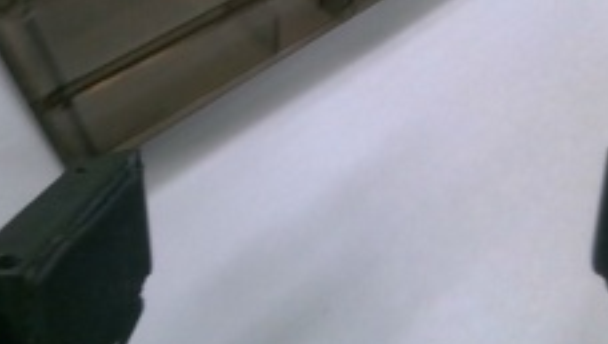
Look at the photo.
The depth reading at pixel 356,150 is 0.192 m.
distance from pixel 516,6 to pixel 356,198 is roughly 0.114 m
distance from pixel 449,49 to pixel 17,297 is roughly 0.187 m
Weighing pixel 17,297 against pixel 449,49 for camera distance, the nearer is pixel 17,297.
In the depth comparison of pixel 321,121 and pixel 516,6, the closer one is pixel 321,121.
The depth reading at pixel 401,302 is 0.166 m.
